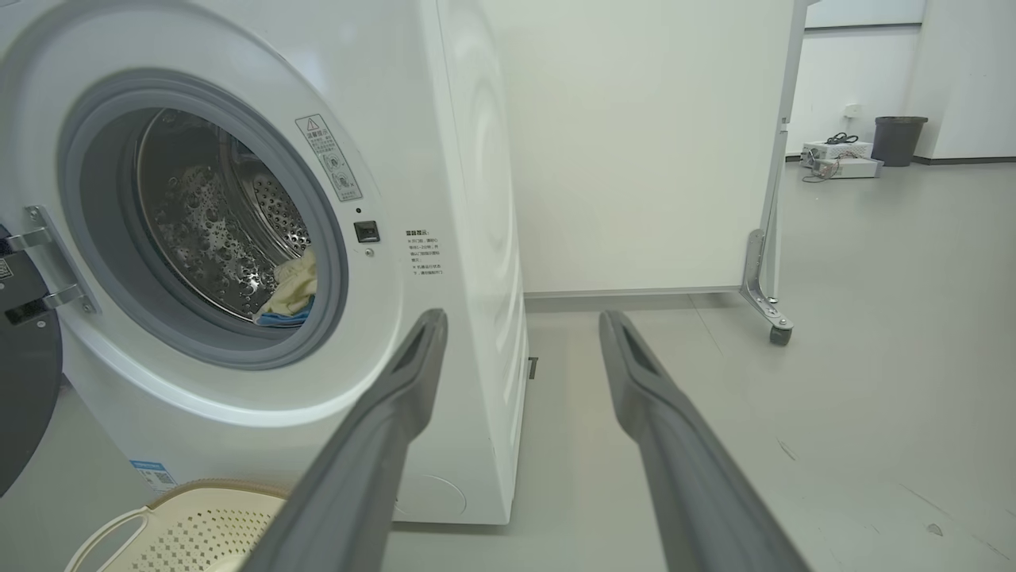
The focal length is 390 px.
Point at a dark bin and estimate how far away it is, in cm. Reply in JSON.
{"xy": [898, 129], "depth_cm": 268.6}
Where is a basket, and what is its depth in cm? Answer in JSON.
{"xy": [206, 521], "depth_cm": 55.5}
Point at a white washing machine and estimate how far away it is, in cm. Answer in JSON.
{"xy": [192, 175], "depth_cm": 68.0}
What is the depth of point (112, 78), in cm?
34.0
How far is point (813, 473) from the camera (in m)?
0.611
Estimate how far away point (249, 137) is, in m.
0.356
